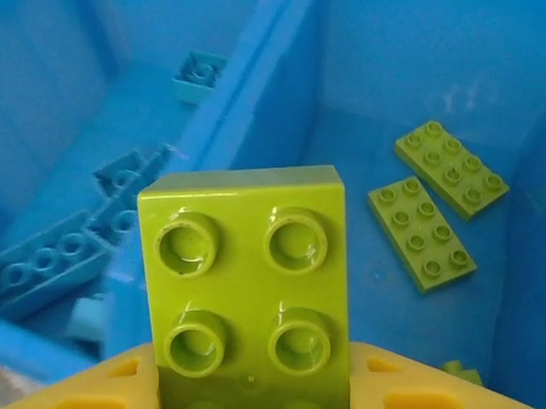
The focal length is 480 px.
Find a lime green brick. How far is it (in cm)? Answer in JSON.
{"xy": [245, 299], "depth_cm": 7.3}
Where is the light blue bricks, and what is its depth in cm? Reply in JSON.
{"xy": [51, 256], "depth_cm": 25.8}
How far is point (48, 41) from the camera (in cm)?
28.3
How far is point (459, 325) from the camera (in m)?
0.244
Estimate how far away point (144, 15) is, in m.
0.319
